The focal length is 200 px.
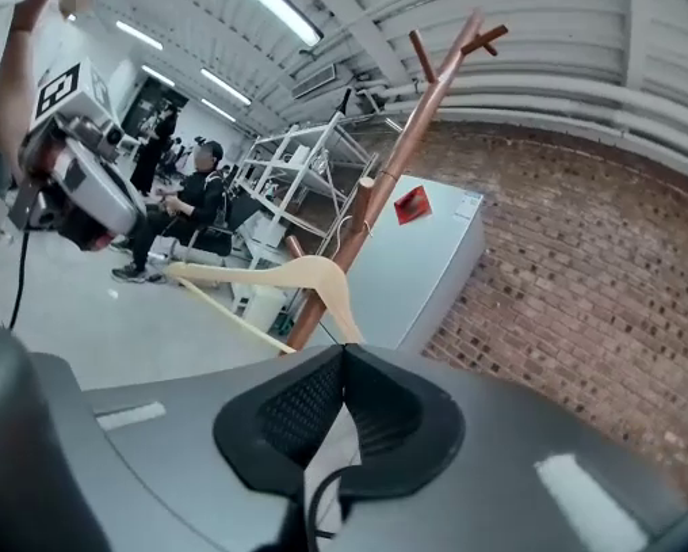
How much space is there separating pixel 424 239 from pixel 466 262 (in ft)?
1.01

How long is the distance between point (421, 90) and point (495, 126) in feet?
2.29

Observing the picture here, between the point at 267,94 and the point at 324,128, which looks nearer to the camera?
the point at 324,128

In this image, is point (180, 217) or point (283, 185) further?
point (283, 185)

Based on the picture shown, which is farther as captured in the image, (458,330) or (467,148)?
(467,148)

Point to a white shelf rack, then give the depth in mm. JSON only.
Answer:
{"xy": [301, 167], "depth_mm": 1538}

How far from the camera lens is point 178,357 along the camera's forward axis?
1043 mm

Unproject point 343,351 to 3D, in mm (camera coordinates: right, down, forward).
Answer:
(0, 41, 108)

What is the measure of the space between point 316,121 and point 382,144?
6.894 ft

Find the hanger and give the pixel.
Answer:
(301, 276)

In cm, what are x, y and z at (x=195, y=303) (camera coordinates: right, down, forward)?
(-126.7, 26.7, 154.6)

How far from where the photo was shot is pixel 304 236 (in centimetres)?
245.5

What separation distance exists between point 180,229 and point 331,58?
8.558 feet

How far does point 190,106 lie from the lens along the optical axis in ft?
11.10

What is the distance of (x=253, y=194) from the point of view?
218.8 cm

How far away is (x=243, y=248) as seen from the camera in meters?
2.60

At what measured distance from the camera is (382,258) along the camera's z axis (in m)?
0.89

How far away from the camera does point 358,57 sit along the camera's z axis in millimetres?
1535

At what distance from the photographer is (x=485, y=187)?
3.802 feet
